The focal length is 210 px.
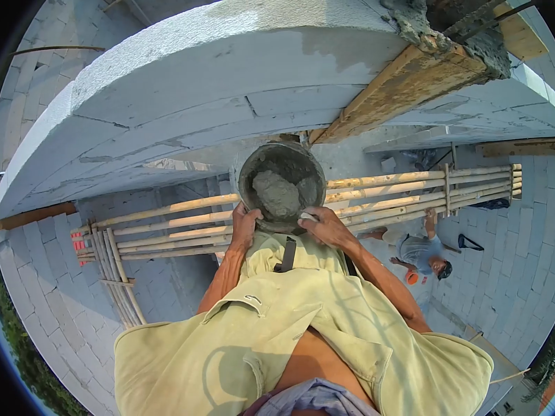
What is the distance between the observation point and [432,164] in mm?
2657

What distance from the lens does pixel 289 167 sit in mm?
675

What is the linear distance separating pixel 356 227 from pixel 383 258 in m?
1.612

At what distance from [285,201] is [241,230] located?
5.31 inches

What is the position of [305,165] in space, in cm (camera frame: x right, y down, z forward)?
(8.4, -12.9, 63.0)

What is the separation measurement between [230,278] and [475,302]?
3.520 meters

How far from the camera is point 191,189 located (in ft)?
11.158

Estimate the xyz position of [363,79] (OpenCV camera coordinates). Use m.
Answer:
(0.161, -0.252, 0.338)

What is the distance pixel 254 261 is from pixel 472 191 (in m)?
2.050

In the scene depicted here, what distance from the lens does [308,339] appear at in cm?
22.3

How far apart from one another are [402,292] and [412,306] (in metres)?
0.040

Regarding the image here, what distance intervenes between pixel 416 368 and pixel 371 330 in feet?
0.272

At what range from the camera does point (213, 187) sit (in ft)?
11.448

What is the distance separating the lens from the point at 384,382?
5.67 inches

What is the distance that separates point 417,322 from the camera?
0.311 metres

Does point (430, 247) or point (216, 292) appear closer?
point (216, 292)

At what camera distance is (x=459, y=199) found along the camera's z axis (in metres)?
1.374

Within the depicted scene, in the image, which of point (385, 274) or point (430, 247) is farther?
point (430, 247)

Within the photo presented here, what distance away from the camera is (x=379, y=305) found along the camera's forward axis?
11.29 inches

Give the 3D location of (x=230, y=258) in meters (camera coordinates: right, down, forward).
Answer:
(-0.115, 0.122, 0.498)
